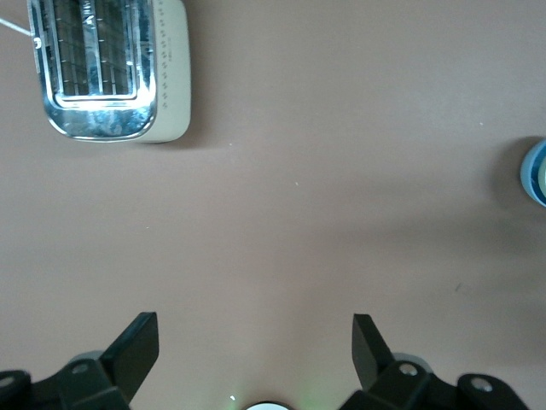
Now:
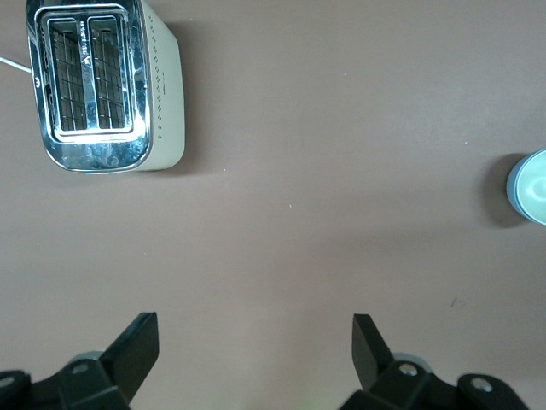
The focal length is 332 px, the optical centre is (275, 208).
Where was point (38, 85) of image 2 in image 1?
[38, 47]
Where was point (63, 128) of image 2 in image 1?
[65, 93]
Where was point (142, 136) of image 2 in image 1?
[147, 104]
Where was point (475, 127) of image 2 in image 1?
[492, 108]
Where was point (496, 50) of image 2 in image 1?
[522, 25]
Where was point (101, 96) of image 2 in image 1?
[104, 61]
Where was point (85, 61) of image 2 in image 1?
[88, 21]
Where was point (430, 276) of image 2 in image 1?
[436, 259]
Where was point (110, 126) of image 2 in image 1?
[113, 93]
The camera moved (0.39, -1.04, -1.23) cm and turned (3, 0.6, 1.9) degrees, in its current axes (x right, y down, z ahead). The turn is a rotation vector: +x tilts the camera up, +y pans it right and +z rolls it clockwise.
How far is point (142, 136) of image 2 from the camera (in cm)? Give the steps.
In image 1: (147, 104)
Lens distortion: small
Without the rotation = (147, 104) rotated by (-3, -0.6, -1.9) degrees = (142, 127)
Disparity in y = 127 - 136 = -9 px, too small to triangulate
Estimated depth ≈ 44.2 cm
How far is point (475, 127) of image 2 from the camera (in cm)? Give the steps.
In image 1: (492, 108)
Lens distortion: small
Without the rotation = (492, 108) rotated by (-3, -0.6, -1.9) degrees = (481, 120)
Disparity in y = 120 - 127 = -7 px, too small to triangulate
Estimated depth ≈ 59.5 cm
